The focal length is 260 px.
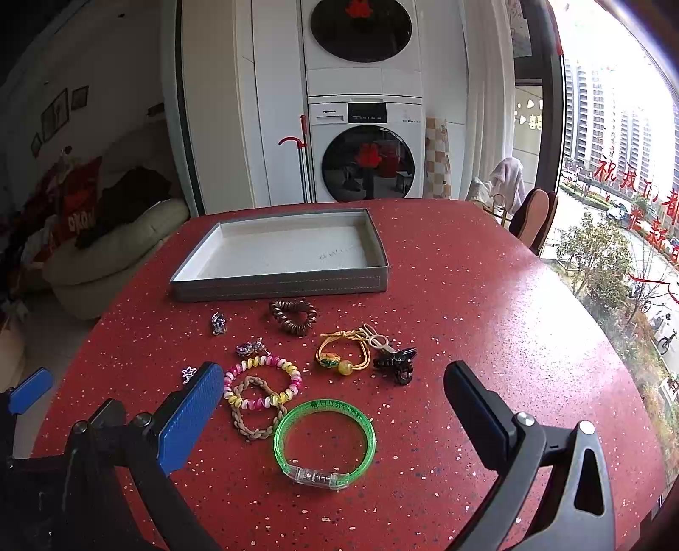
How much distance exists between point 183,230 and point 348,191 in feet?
3.212

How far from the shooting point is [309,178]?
1163 millimetres

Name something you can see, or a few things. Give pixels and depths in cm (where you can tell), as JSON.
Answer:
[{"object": "brown coil tie", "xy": [294, 316]}, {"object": "pink-yellow bracelet", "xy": [261, 382]}, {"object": "yellow cord bracelet", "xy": [340, 354]}, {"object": "green bangle", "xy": [325, 441]}, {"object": "shallow grey tray", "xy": [280, 286], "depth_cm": 31.2}]

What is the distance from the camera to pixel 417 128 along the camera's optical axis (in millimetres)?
1116

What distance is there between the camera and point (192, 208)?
3.675 ft

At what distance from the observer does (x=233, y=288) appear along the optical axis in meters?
0.312

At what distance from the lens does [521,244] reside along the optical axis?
403 millimetres

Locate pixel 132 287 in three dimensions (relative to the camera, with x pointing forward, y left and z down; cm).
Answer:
(37.8, 36.8, -0.5)

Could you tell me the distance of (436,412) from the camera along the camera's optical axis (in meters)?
0.187

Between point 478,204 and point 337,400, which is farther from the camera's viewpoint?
point 478,204

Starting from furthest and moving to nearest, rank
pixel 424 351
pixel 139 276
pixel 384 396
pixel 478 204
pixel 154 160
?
pixel 154 160 > pixel 478 204 > pixel 139 276 > pixel 424 351 > pixel 384 396

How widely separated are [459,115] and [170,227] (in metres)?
1.667

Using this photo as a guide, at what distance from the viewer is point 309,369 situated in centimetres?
23.5

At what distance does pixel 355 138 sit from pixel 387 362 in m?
1.257

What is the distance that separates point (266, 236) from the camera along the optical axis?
1.539 ft

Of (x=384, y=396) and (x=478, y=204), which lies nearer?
(x=384, y=396)

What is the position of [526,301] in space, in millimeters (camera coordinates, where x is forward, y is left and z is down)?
(283, -263, 16)

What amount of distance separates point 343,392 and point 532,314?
25.7 cm
